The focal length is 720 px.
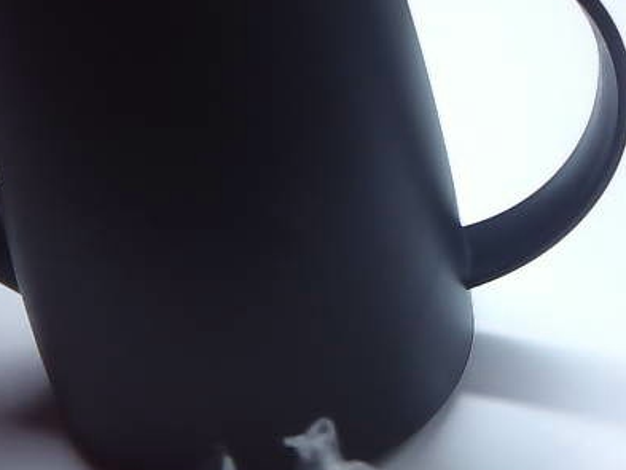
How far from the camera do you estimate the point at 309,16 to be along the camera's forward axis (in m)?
0.15

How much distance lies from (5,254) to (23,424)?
7.5 cm

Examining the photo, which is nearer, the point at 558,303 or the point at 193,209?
the point at 193,209

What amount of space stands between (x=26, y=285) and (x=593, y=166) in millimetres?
161

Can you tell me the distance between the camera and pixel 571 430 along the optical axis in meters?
0.23

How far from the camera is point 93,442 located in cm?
23.2

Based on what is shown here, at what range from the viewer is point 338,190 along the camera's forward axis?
172mm

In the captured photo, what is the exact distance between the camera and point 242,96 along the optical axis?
15.2cm

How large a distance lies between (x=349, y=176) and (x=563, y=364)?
0.390 ft

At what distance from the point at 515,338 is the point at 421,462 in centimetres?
5.8

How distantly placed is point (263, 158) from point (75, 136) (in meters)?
0.04

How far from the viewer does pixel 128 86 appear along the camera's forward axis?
0.15 metres

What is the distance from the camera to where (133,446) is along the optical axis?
0.22 metres

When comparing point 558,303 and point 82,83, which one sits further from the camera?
point 558,303

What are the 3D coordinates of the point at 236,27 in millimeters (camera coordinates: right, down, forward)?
(-16, -42, 144)

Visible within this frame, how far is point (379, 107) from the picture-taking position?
0.17 meters

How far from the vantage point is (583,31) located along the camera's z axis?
412 mm

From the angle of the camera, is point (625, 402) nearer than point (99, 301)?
No

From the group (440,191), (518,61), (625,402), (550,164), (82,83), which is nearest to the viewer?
(82,83)

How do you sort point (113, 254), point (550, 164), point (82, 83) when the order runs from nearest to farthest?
point (82, 83) < point (113, 254) < point (550, 164)

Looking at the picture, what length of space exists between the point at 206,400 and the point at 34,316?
0.177 feet

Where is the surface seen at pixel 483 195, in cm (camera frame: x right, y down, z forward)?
(7.4, -1.7, 31.3)

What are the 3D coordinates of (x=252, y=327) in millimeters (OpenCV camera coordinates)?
(-15, 23, 186)
